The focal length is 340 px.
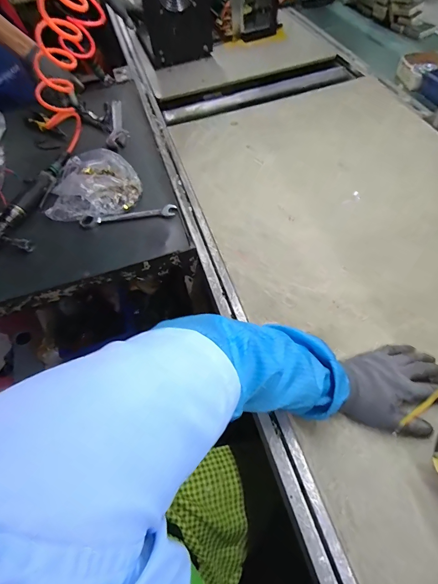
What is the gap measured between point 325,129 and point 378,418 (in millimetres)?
726

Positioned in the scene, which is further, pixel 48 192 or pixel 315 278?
pixel 48 192

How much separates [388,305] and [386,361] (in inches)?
4.86

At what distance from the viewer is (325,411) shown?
413 millimetres

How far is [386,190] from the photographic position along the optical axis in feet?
2.373

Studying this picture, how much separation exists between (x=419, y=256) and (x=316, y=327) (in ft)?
0.800

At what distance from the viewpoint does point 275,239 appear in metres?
0.661

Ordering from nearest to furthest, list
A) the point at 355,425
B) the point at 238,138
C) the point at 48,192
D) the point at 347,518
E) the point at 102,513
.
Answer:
the point at 102,513
the point at 347,518
the point at 355,425
the point at 48,192
the point at 238,138

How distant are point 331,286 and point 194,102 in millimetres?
783

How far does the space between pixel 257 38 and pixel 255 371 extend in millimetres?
1300

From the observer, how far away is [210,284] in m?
0.627

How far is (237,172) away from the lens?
794mm

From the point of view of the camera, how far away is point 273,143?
851 millimetres

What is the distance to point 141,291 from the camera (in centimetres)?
109.0

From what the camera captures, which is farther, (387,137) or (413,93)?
(413,93)

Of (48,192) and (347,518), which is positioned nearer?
(347,518)

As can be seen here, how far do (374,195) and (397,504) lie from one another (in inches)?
22.55

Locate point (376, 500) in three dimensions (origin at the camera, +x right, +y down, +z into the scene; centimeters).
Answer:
(19.6, 26.1, 40.7)

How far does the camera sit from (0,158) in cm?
84.5

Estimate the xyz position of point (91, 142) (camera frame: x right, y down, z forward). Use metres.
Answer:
(-0.338, -0.397, 0.910)

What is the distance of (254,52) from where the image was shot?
1158 mm

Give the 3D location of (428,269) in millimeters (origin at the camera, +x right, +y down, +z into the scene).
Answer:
(367, -38, 585)

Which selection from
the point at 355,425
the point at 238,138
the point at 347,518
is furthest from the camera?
the point at 238,138
